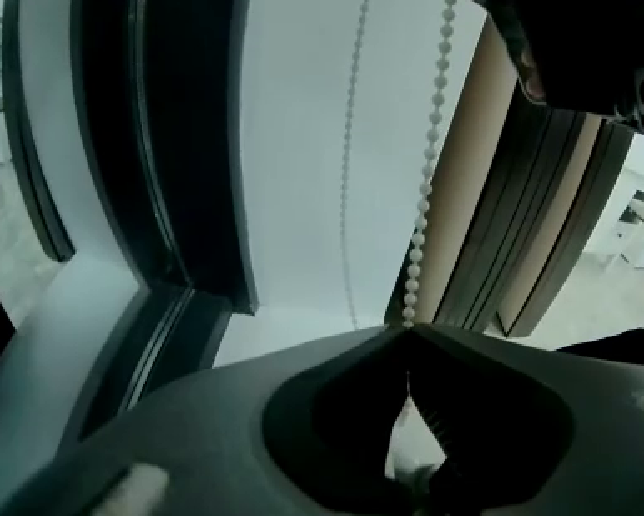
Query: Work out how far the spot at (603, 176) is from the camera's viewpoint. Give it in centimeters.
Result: 32.0
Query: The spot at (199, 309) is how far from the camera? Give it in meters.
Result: 0.473
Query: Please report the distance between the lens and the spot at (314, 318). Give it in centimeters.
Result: 52.3
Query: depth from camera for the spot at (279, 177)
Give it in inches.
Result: 12.2
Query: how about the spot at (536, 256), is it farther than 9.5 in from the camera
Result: yes
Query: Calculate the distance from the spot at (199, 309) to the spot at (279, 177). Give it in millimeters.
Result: 305
